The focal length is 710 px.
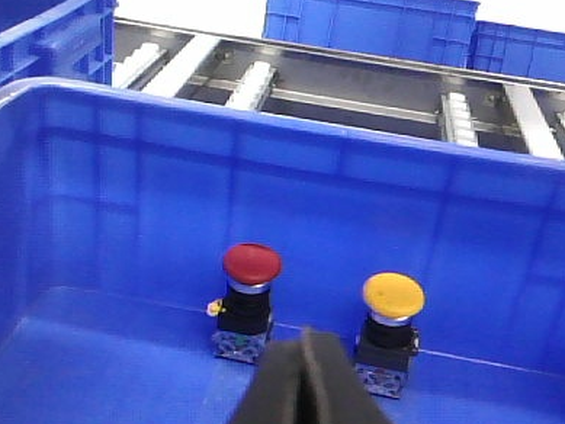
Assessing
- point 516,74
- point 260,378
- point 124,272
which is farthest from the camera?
point 516,74

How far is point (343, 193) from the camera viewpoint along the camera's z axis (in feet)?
1.454

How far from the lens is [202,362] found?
461 mm

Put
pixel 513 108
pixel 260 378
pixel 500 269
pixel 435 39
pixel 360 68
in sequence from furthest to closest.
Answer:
pixel 435 39
pixel 360 68
pixel 513 108
pixel 500 269
pixel 260 378

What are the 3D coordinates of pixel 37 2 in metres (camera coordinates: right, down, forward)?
(-0.247, -0.212, 0.724)

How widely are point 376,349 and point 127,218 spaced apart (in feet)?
0.602

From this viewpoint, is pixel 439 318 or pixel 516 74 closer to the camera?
pixel 439 318

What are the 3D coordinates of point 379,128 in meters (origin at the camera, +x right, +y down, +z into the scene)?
(0.140, -0.120, 1.018)

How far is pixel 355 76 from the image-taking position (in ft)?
3.320

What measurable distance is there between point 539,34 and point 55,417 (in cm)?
120.9

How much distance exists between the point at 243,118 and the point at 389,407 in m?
0.201

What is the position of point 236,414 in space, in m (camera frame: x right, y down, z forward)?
(-0.006, 0.025, 0.090)

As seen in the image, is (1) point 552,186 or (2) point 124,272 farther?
(2) point 124,272

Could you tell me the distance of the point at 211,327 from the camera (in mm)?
488

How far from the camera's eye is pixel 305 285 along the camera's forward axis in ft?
1.572

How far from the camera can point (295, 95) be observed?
3.369 feet

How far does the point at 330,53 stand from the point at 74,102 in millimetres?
611

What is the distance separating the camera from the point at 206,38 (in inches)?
38.46

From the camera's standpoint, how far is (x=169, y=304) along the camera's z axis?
0.502 meters

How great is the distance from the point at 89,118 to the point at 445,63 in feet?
2.846

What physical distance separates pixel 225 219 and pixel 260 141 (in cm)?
6.1

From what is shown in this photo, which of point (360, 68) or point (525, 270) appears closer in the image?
point (525, 270)

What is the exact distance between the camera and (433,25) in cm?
117.4
